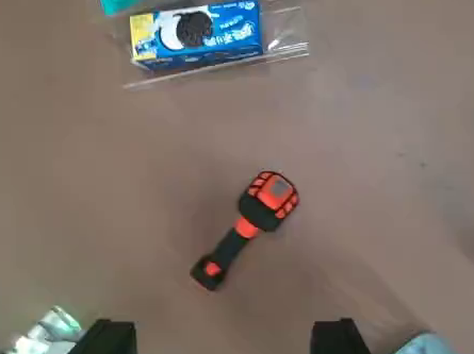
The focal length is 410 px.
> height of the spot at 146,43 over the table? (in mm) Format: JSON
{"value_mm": 86}
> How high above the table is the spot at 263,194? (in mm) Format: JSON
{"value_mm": 74}
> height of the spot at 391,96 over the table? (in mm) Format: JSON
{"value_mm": 0}
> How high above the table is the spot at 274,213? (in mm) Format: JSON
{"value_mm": 83}
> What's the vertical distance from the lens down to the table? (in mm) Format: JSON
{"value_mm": 635}
